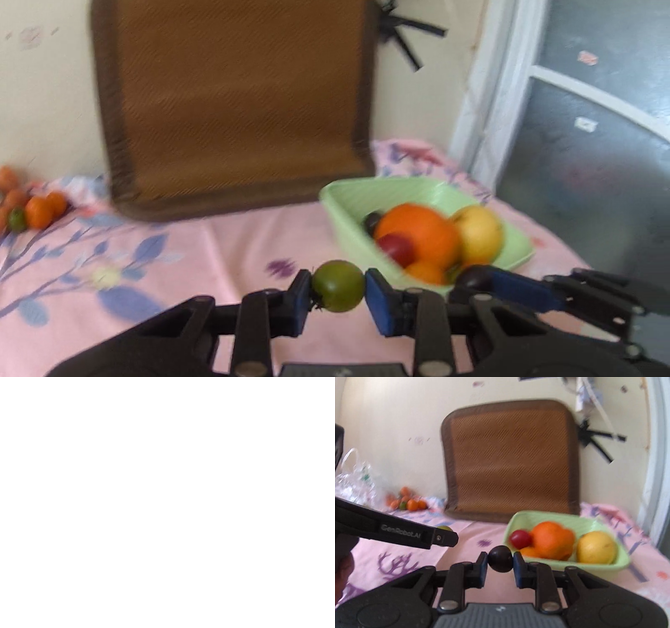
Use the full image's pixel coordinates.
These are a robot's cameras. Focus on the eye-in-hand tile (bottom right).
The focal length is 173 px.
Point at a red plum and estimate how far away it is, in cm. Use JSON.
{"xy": [520, 539], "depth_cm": 22.6}
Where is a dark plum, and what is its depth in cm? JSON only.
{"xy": [500, 558], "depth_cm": 12.7}
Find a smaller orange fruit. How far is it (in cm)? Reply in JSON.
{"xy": [528, 551], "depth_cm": 21.2}
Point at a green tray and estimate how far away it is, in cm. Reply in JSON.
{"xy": [623, 561], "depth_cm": 17.4}
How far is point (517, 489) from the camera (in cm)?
47.2
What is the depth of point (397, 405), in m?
0.446
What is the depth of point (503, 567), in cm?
12.8
